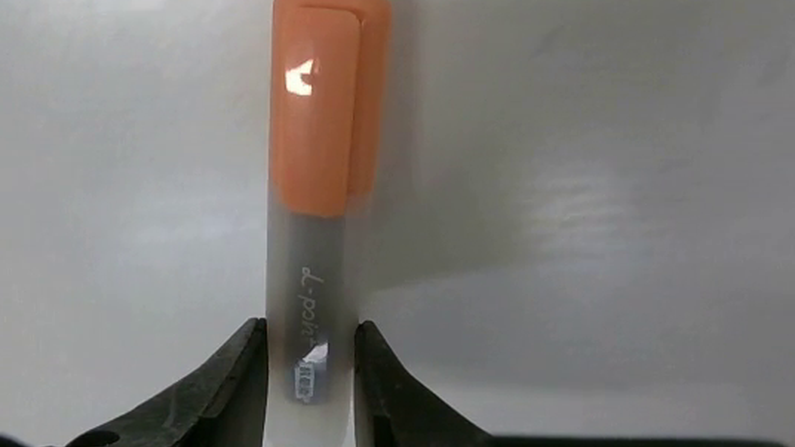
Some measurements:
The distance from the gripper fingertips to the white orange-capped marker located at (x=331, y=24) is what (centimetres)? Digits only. 7.5
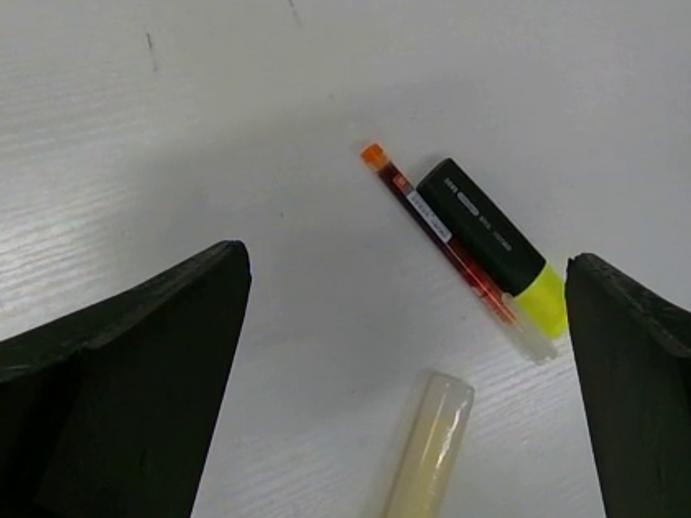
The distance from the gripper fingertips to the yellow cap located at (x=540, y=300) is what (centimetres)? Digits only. 18.7
